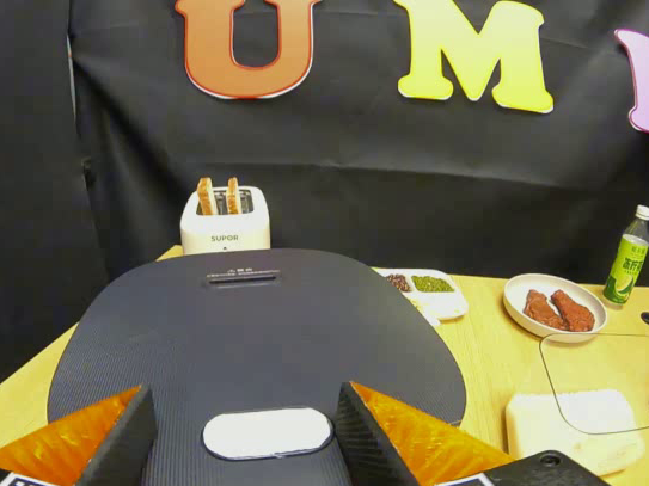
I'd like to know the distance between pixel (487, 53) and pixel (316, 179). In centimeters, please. about 45.6 cm
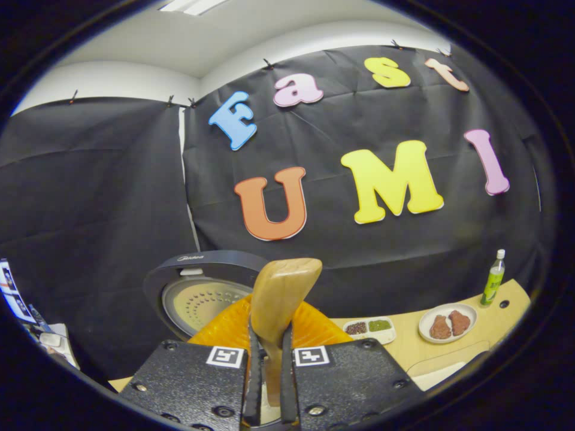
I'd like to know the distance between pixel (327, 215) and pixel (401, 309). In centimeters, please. about 54.3 cm
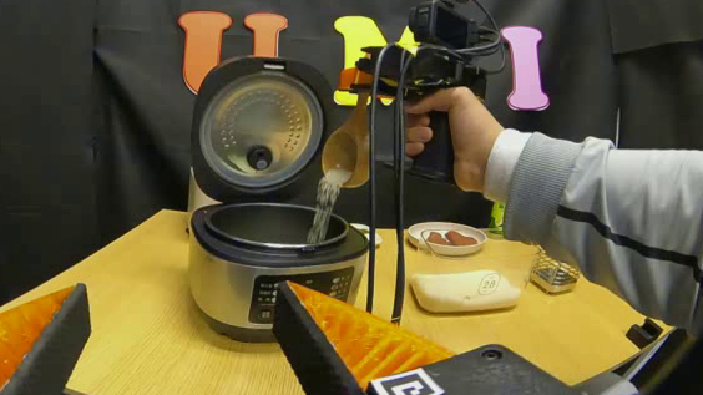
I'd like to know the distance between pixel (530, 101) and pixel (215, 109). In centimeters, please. about 97.2 cm
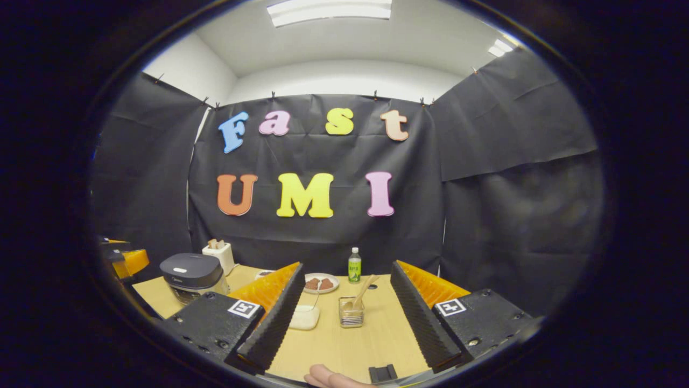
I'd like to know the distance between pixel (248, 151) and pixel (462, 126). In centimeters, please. about 146.2 cm
